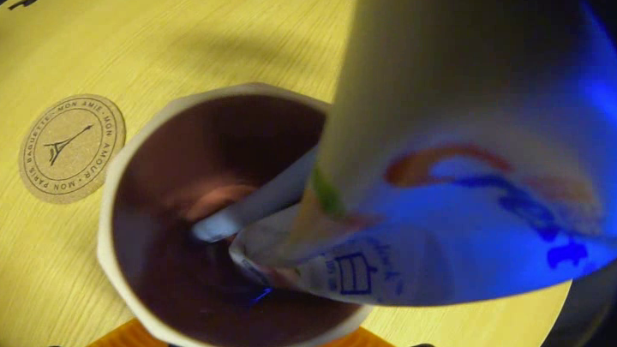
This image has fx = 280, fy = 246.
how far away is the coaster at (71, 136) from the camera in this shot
Roughly 13.7 cm.
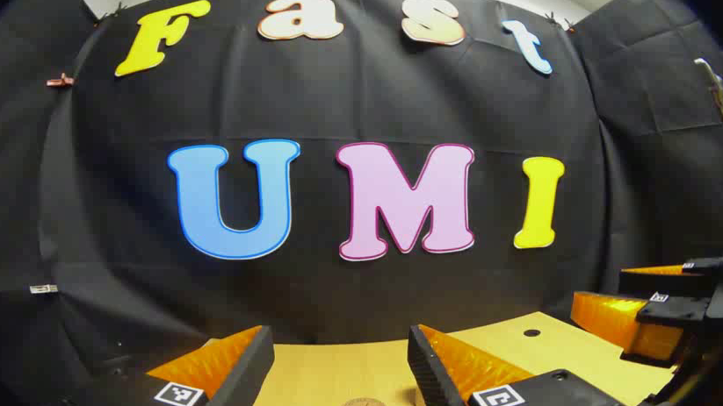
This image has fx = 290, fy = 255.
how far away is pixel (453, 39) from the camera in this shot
Roughly 69.0 cm.
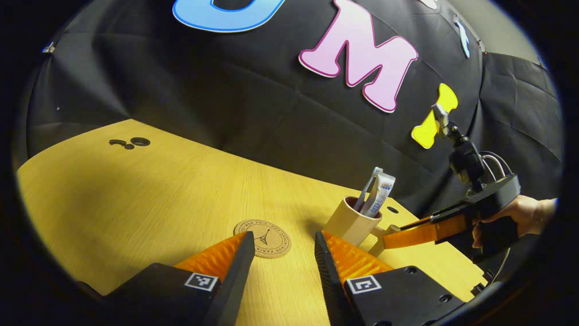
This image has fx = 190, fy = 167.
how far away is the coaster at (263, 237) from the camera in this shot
Roughly 25.7 cm.
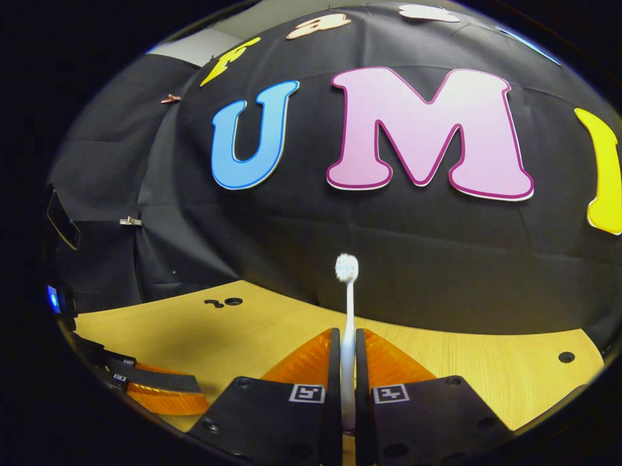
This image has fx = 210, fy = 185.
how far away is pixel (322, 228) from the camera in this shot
Roughly 41.4 cm.
